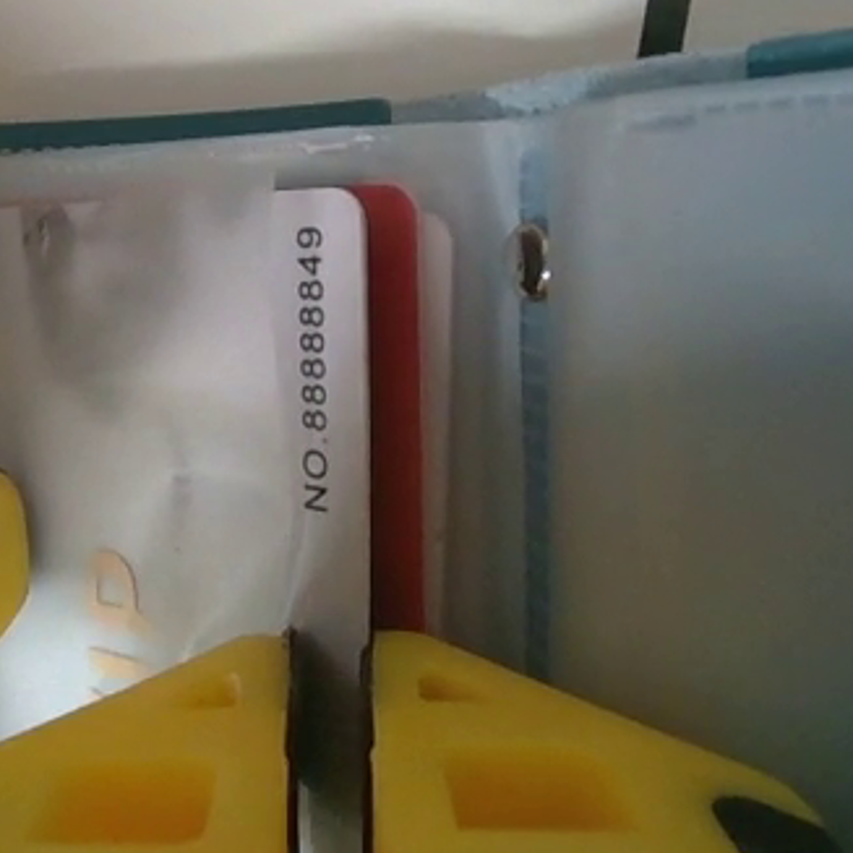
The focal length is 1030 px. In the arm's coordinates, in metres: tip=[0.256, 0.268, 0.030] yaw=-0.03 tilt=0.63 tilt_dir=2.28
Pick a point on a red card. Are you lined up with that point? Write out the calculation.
Red card: at (392, 212)
Going straight down, the gripper lands at: (329, 693)
Gap right in the picture ≈ 0.008 m
Gap up in the picture ≈ 0.043 m
Picture right, in the arm's axes = (cos(yaw), sin(yaw)) = (cos(-0.03), sin(-0.03)) = (1.000, -0.030)
Picture up, in the arm's axes = (-sin(yaw), cos(yaw)) = (0.030, 1.000)
Move = gap right × picture right + gap up × picture up = 0.008 × (1.000, -0.030) + 0.043 × (0.030, 1.000) = (0.009, 0.043) m
New position = tip + move = (0.256, 0.268) + (0.009, 0.043) = (0.265, 0.311) m
Distance to move = √(0.009² + 0.043²) = 0.044 m
Lined up (within 0.02 m)? 0.044 ≥ 0.02, so no
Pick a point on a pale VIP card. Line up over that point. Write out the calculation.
Pale VIP card: at (316, 225)
Going straight down, the gripper lands at: (329, 693)
Gap right in the picture ≈ 0.002 m
Gap up in the picture ≈ 0.042 m
Picture right, in the arm's axes = (cos(yaw), sin(yaw)) = (cos(-0.03), sin(-0.03)) = (1.000, -0.030)
Picture up, in the arm's axes = (-sin(yaw), cos(yaw)) = (0.030, 1.000)
Move = gap right × picture right + gap up × picture up = 0.002 × (1.000, -0.030) + 0.042 × (0.030, 1.000) = (0.003, 0.042) m
New position = tip + move = (0.256, 0.268) + (0.003, 0.042) = (0.259, 0.310) m
Distance to move = √(0.003² + 0.042²) = 0.042 m
Lined up already (within 0.02 m)? 0.042 ≥ 0.02, so no
